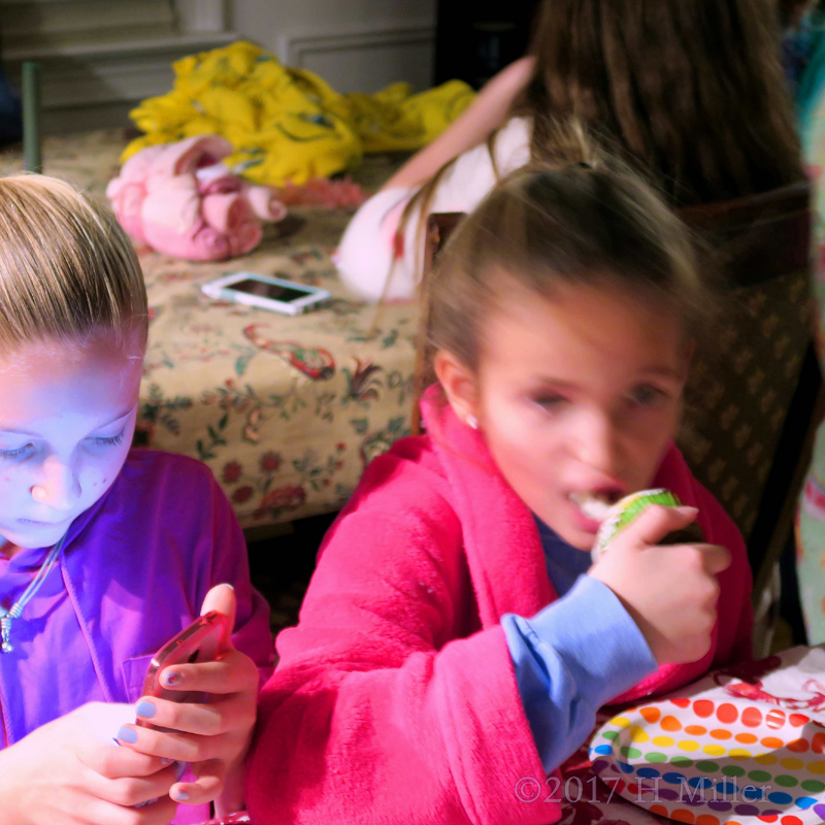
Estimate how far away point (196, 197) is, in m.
1.848
